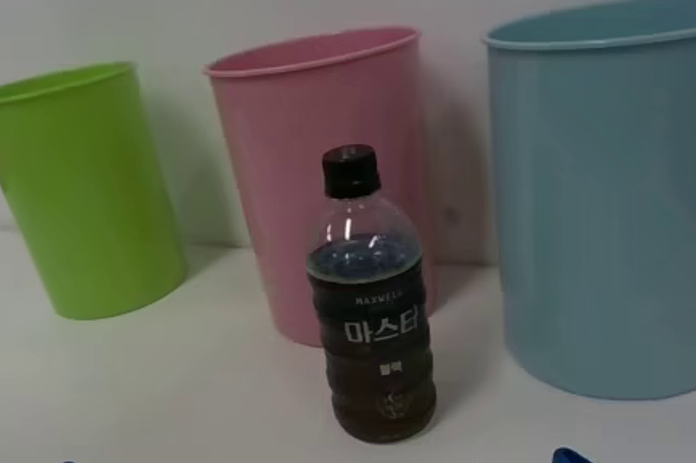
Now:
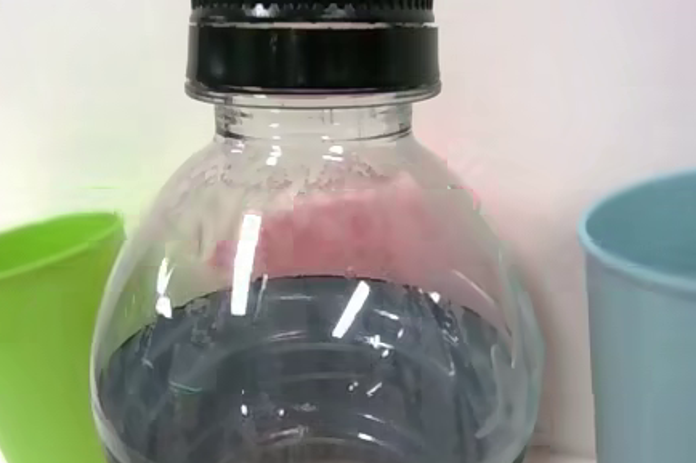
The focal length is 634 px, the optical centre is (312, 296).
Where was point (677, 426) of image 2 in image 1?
[537, 149]
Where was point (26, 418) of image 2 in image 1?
[51, 209]
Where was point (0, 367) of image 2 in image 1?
[31, 161]
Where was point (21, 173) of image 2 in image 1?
[40, 20]
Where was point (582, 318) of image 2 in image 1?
hidden
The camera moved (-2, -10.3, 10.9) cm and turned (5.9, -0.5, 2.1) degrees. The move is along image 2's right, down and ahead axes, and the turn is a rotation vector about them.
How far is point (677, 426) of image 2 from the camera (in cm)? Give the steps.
Match in image 1: (537, 149)
Lens distortion: small
With the camera's turn undone = (537, 149) rotated by (-5.9, 0.5, -2.1) degrees = (535, 208)
Disparity in y = 208 − 426 = -218 px
Pixels from centre = 208 − 296 = -88 px
Depth = (focal length × move down − pixels from centre × move ahead) ÷ disparity = (634 × (-10.3) − (-88) × 10.9) ÷ (-218) = (-6530.2 − (-959.2)) ÷ (-218) = -5571 ÷ (-218) = 25.6 cm
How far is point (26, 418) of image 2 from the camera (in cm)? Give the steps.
Match in image 1: (51, 209)
Lens distortion: small
With the camera's turn undone = (51, 209) rotated by (-5.9, 0.5, -2.1) degrees = (58, 284)
Disparity in y = 284 − 418 = -134 px
Pixels from centre = 284 − 296 = -12 px
Depth = (focal length × move down − pixels from centre × move ahead) ÷ disparity = (634 × (-10.3) − (-12) × 10.9) ÷ (-134) = (-6530.2 − (-130.8)) ÷ (-134) = -6399.4 ÷ (-134) = 47.8 cm
